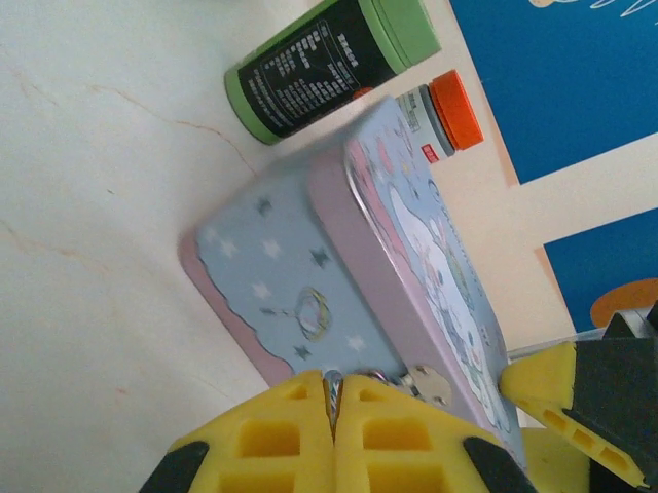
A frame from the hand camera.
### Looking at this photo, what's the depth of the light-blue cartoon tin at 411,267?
Relative to the camera, the light-blue cartoon tin at 411,267 sits at a depth of 13.8 centimeters.

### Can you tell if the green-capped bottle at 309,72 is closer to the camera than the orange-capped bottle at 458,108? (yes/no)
Yes.

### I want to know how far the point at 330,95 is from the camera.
The depth of the point at 330,95 is 20.7 centimeters.

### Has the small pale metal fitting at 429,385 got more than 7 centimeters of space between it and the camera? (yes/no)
Yes.

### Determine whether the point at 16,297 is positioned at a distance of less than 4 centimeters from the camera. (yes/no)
No.

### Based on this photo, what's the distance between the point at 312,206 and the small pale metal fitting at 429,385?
The actual distance between the point at 312,206 and the small pale metal fitting at 429,385 is close to 7.7 centimeters.

